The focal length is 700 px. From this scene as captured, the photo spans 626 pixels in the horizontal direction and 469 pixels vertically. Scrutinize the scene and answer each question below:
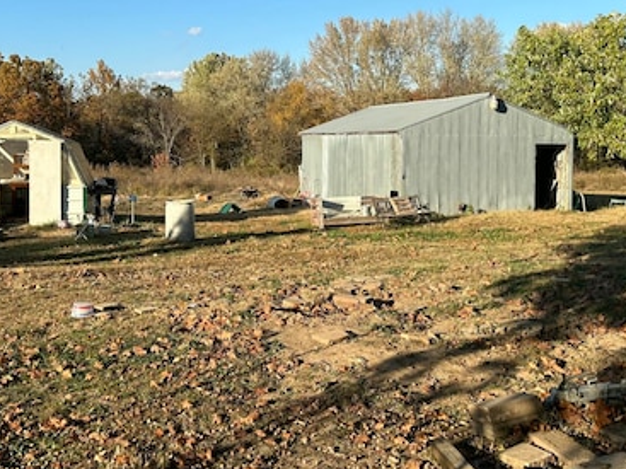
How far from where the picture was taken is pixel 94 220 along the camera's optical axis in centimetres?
2095

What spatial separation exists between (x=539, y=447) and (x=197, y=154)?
49.0 meters

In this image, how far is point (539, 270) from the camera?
11584 millimetres

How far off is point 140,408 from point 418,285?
565 centimetres

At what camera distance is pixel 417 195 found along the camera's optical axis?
2415cm

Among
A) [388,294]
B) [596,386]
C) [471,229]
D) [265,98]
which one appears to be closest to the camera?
[596,386]

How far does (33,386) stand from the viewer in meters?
6.43

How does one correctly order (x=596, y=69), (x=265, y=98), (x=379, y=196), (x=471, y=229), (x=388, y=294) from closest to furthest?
(x=388, y=294), (x=471, y=229), (x=379, y=196), (x=596, y=69), (x=265, y=98)

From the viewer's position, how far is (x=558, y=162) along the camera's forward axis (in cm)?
2701

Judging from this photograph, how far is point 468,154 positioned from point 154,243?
12.5 metres

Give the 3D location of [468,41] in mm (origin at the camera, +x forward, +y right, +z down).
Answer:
(53465, 12024, -14931)

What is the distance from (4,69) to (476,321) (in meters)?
48.9

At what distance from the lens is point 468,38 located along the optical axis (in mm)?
53443

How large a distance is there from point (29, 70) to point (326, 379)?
50524mm

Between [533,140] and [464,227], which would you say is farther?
[533,140]

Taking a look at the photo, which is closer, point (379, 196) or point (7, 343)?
point (7, 343)

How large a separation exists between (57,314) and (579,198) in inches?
1030

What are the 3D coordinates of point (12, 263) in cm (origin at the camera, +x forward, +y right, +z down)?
(1469, -624, 59)

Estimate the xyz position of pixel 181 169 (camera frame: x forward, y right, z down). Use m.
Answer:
(40.50, -7.60, -3.78)

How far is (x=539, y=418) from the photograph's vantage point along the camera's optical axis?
5081 mm

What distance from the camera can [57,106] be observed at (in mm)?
50082

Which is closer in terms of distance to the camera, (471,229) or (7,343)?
(7,343)

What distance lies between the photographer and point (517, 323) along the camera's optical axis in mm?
8056
